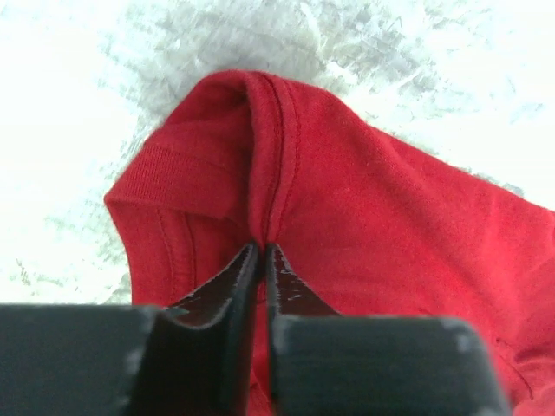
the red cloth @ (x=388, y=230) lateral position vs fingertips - Right 5.7 centimetres.
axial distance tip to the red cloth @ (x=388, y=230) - 1.2 centimetres.
